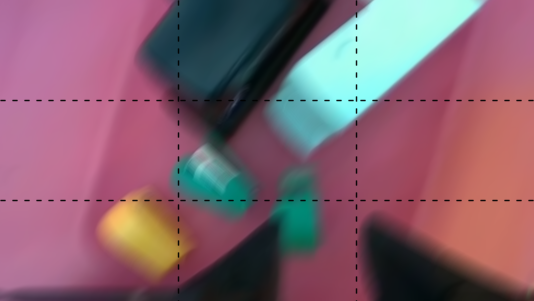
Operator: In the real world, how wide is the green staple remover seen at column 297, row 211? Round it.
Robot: 2 cm
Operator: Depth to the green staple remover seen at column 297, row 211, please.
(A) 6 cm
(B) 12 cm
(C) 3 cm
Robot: B
